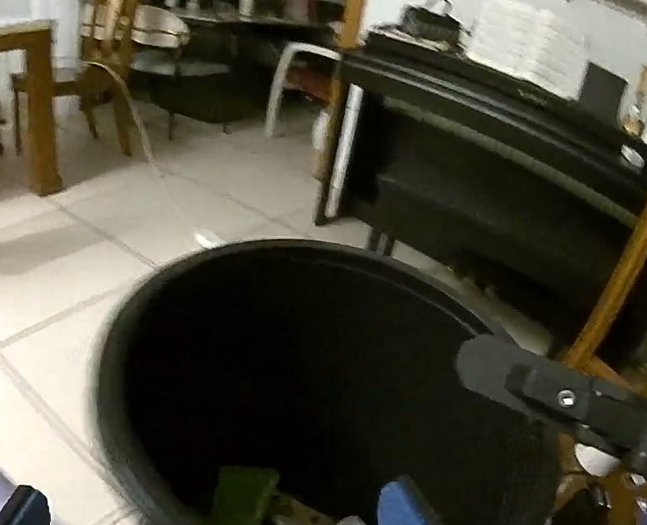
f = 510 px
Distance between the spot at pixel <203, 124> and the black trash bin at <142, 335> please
Close to 3.1 m.

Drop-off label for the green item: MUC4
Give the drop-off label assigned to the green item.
The drop-off label for the green item is MUC4.

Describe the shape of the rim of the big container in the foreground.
The rim is round.

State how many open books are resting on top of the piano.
There is one open book on the piano.

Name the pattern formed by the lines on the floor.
a grid of tile joints

